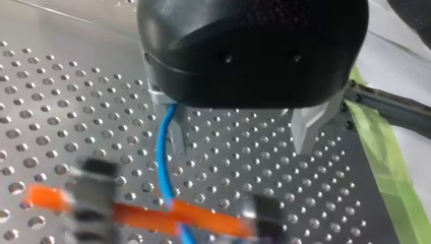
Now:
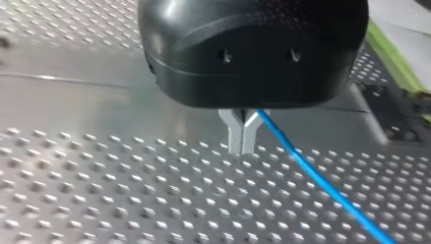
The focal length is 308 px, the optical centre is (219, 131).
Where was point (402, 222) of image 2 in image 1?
[262, 178]
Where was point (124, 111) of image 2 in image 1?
[7, 20]
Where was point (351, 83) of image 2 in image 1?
hidden
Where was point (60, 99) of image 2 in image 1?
out of view
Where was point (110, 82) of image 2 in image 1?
out of view
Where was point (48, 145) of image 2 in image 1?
out of view
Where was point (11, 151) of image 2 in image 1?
out of view
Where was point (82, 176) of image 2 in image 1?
out of view
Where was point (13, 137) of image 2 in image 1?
out of view
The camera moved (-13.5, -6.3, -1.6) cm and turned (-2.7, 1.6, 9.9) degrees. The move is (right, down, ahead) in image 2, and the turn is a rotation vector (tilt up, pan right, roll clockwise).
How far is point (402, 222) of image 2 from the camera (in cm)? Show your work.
Same point in image 1: (262, 178)
Lens distortion: small
Without the rotation = (262, 178) rotated by (2.7, -1.6, -9.9) degrees = (259, 156)
Shift in x = 259 - 402 = -143 px
Pixels from centre = 259 - 219 = 40 px
Depth = (focal length * move right - pixels from centre * move ahead) / shift = (308 * (-13.5) - 40 * (-1.6)) / (-143) = (-4158 - (-64)) / (-143) = -4094 / (-143) = 28.6 cm
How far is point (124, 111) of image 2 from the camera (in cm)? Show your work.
Same point in image 1: (7, 20)
Lens distortion: small
Without the rotation = (7, 20) rotated by (2.7, -1.6, -9.9) degrees = (-27, 41)
Shift in x = -27 - 124 = -151 px
Pixels from centre = -27 - 219 = -246 px
Depth = (focal length * move right - pixels from centre * move ahead) / shift = (308 * (-13.5) - (-246) * (-1.6)) / (-151) = (-4158 - 393.6) / (-151) = -4551.6 / (-151) = 30.1 cm
